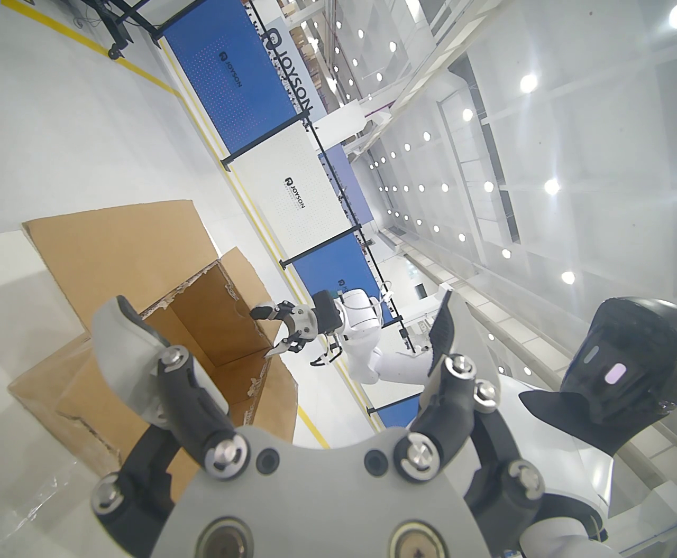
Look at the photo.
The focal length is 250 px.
- Would point 279,139 be farther from the viewpoint than point 414,204? (Y/N)
= N
- Let me know the depth of point 569,144. Answer in cm. Leave out the unit.
= 371
- How far away from the viewer does point 492,298 sit in cm? Leave out the unit.
= 668
- What's the distance between point 558,367 and point 492,298 in cm? Leave out the unit.
= 230
- Could you estimate how far point 322,21 is from the camera in cm? Leave out the unit.
= 617
- From where the camera sits, does point 558,367 lie nearer than point 227,170? (Y/N)
= N
